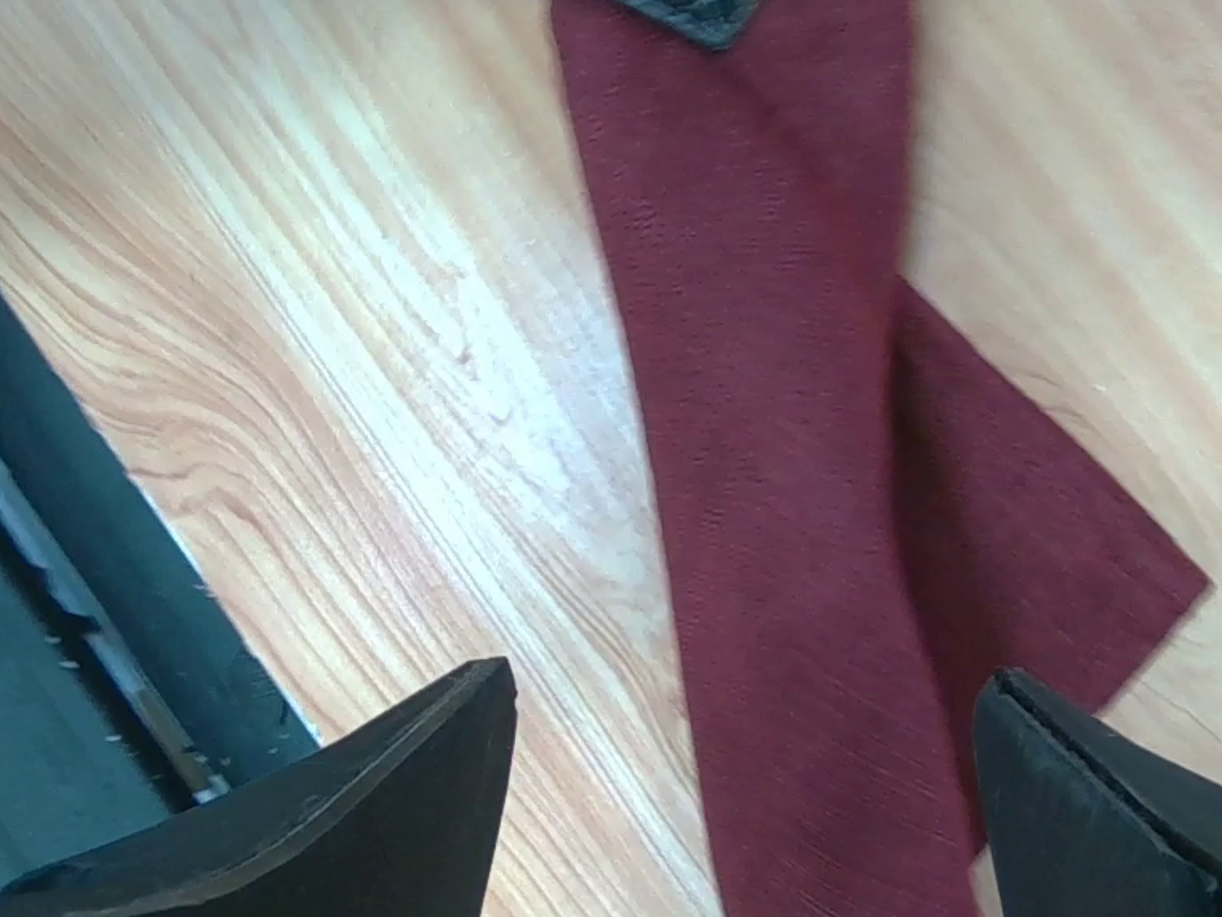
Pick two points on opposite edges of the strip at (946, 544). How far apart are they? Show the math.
Real size ≈ 9.5 cm
Edges: (670, 598), (1141, 507)
Size in pixels = √((1141 - 670)² + (598 - 507)²) = 480 px
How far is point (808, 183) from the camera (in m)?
0.186
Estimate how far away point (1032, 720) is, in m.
0.120
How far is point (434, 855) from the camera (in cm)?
11.5
